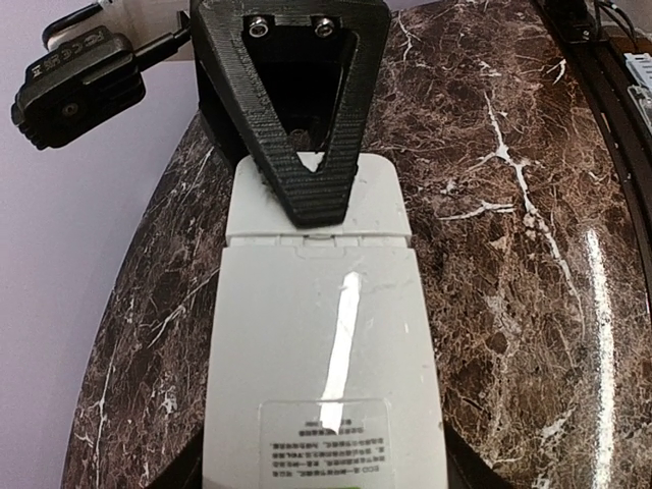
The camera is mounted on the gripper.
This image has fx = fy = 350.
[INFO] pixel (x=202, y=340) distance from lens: 0.374 meters
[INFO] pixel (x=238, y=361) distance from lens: 0.073 meters
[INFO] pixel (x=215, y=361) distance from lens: 0.073 meters
